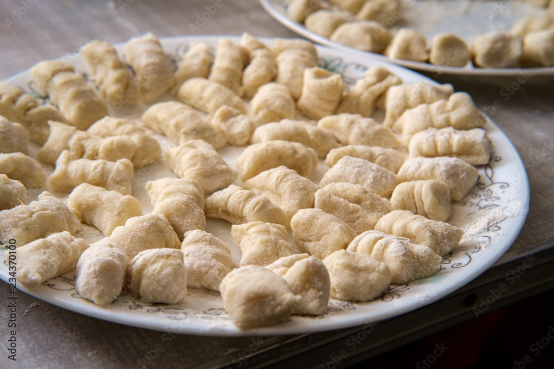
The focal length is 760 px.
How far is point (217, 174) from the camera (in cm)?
40.5
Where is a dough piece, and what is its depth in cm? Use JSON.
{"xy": [397, 255], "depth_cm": 34.0}
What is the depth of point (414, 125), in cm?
44.7
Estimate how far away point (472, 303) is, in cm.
39.4
